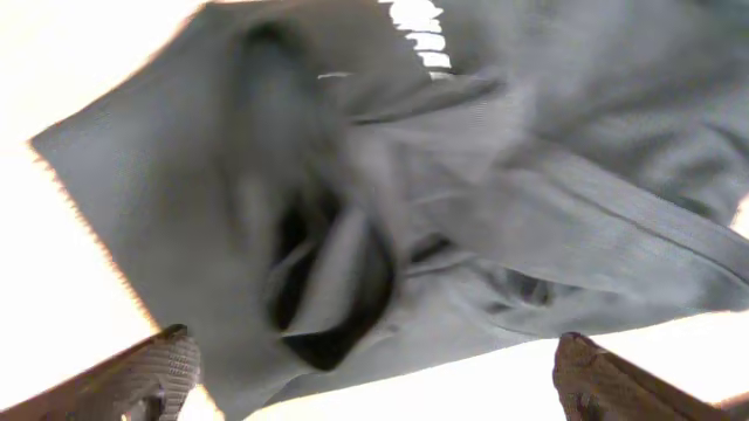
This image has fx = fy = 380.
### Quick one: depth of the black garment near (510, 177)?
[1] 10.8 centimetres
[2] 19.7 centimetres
2

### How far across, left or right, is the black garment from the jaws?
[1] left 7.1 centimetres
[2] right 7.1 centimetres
2

